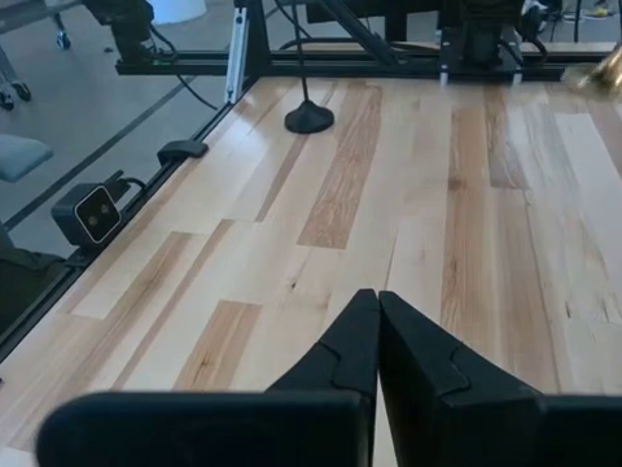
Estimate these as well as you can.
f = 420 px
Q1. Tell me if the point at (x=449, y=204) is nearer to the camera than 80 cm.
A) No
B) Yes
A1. B

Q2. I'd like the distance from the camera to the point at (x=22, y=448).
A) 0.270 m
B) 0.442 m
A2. A

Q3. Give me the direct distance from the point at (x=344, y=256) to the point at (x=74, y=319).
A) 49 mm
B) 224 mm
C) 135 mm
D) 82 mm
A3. B

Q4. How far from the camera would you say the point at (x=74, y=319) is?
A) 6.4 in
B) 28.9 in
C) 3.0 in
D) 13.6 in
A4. D

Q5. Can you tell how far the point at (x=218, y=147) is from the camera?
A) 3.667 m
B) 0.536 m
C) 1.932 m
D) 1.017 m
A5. B

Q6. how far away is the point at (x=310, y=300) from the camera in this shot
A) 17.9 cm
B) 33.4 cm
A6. B

